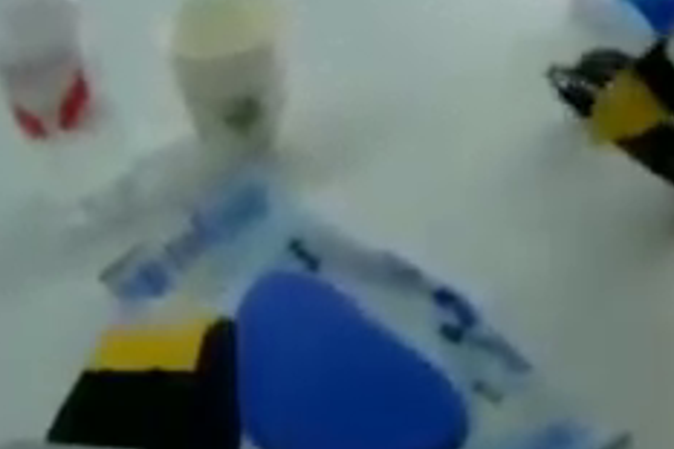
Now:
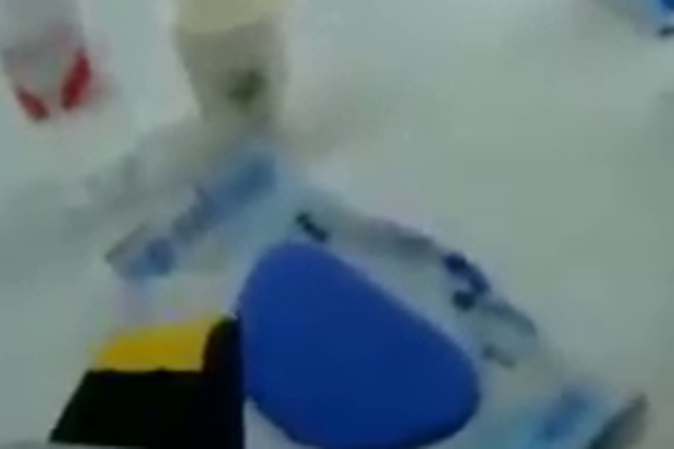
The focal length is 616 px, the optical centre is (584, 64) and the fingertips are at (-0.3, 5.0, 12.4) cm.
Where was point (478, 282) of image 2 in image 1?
[467, 316]
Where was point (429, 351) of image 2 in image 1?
[417, 382]
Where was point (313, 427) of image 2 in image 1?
out of view
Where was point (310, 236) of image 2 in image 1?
[303, 263]
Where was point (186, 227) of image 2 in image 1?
[179, 251]
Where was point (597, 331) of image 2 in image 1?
[586, 371]
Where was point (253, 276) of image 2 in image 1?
[246, 301]
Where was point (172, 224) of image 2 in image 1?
[165, 249]
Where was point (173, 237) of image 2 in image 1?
[166, 261]
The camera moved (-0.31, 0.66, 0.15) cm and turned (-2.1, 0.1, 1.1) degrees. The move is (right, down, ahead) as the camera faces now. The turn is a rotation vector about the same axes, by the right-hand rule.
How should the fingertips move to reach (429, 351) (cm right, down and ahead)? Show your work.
In image 1: (417, 382)
Lens distortion: too large to triangulate
Depth ≈ 20.8 cm
Right of the camera ≈ -5.8 cm
Down from the camera ≈ 10.8 cm
From the fingertips = (right, down, depth) - fingertips = (-5.8, 10.8, 20.8) - (-0.3, 5.0, 12.4) = (-5.5, 5.8, 8.4) cm
Would the fingertips close on that exact spot? no
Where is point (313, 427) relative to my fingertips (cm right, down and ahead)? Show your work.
In image 1: out of view, so can't triangulate
Depth ≈ 17.1 cm
Right of the camera ≈ -9.4 cm
Down from the camera ≈ 12.5 cm
From the fingertips = (right, down, depth) - fingertips = (-9.4, 12.5, 17.1) - (-0.3, 5.0, 12.4) = (-9.1, 7.5, 4.7) cm
Would the fingertips close on that exact spot? no
